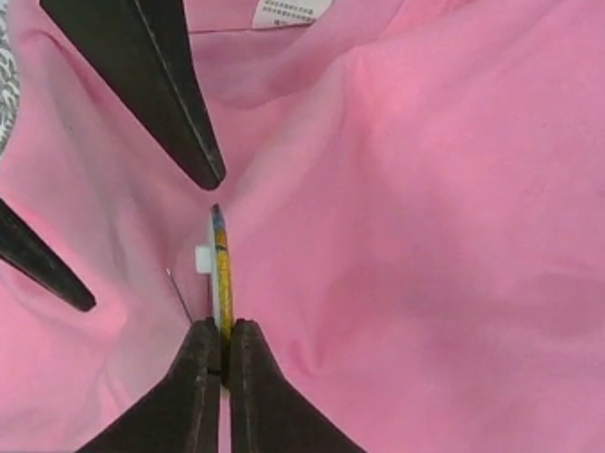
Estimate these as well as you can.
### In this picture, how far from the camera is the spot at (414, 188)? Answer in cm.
~28.6 centimeters

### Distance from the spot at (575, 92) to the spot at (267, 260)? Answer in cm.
~13.4 centimeters

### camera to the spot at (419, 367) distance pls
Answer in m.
~0.278 meters

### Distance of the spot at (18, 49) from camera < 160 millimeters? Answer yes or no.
No

